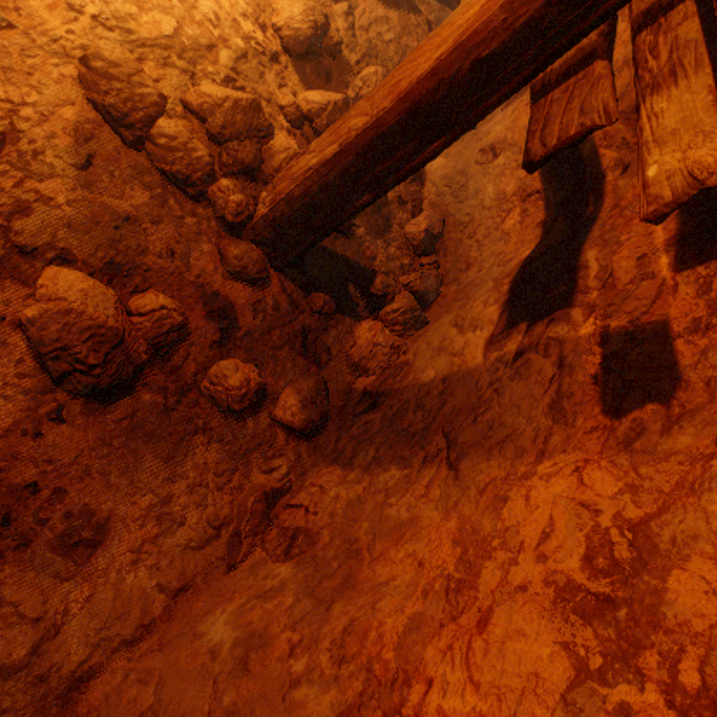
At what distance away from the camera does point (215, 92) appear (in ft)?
6.96

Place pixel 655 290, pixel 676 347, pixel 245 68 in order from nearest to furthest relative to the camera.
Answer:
pixel 676 347 < pixel 655 290 < pixel 245 68

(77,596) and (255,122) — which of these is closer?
(77,596)

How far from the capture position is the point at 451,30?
1404mm

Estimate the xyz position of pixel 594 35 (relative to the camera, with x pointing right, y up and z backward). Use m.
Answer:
(0.62, 0.85, -1.32)

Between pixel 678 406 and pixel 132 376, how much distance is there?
5.33 feet

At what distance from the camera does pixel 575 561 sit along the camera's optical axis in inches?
46.6

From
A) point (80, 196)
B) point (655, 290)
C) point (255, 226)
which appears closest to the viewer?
point (655, 290)

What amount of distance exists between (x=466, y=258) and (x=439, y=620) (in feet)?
6.58

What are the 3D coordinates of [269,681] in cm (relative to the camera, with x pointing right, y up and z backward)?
(-19, -72, -137)

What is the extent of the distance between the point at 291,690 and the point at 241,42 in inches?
102

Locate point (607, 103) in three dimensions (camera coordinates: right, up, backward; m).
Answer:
(0.57, 0.59, -1.16)

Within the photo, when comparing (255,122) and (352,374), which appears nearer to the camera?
(255,122)

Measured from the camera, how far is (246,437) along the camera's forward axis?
2.12 m

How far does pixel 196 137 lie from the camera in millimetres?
2185

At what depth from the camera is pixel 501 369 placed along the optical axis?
72.4 inches

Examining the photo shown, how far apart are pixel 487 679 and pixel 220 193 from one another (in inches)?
69.9

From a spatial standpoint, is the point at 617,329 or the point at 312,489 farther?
the point at 312,489

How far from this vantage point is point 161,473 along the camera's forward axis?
1.95m

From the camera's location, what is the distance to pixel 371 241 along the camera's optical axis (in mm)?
2882

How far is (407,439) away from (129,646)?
3.22 feet

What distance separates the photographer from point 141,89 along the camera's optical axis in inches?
77.6

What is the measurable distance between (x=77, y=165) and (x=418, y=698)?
6.16 feet
